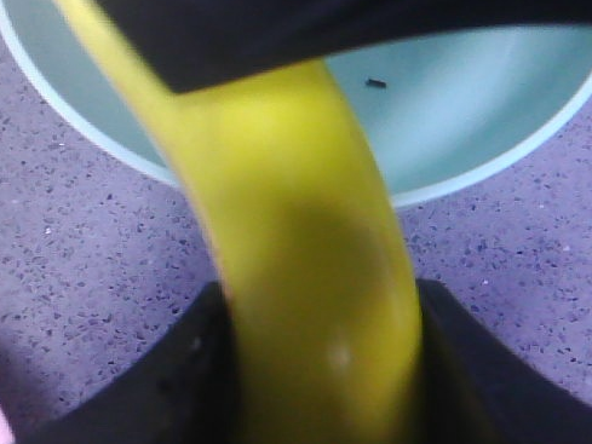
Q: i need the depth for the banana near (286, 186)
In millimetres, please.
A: 90 mm
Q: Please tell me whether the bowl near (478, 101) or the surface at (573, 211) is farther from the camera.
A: The surface at (573, 211)
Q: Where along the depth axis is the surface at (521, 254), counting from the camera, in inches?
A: 9.7 in
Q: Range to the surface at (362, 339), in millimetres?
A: 90 mm
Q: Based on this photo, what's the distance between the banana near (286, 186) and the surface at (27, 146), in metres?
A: 0.198 m
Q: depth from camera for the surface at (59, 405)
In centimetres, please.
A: 22.7 cm
